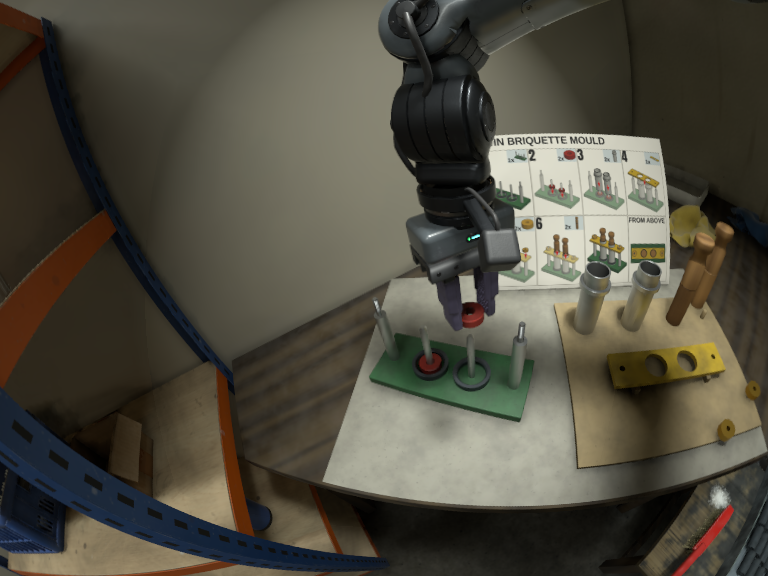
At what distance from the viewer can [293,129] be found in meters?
0.442

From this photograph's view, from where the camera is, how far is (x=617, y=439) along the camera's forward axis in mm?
280

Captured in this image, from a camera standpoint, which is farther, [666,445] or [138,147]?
[138,147]

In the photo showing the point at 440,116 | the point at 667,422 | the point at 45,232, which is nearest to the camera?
the point at 440,116

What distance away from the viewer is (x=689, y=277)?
12.06 inches

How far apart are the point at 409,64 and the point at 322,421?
467mm

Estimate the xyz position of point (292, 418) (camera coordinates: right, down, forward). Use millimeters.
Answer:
(-149, 213, 451)

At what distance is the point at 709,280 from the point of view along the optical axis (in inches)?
12.60

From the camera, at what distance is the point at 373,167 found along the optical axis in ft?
1.766

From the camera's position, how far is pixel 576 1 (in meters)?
0.110

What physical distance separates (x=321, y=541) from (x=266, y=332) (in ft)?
1.709

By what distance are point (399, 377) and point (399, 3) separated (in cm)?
45.6

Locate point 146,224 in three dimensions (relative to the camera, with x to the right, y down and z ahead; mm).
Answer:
(-400, -107, 397)

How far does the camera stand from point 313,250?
56.9cm

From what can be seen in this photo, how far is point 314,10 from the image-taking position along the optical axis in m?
0.343

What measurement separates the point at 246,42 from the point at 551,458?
737mm

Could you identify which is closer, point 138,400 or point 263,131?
point 263,131

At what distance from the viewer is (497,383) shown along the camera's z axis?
40.0 cm

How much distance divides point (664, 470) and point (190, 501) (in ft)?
2.209

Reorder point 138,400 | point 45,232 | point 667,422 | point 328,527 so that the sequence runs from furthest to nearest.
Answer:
point 328,527
point 138,400
point 45,232
point 667,422

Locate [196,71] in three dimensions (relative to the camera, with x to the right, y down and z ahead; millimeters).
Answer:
(-288, -332, 321)

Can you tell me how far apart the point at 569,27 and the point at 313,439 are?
1.171 meters

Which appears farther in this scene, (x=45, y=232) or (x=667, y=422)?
(x=45, y=232)
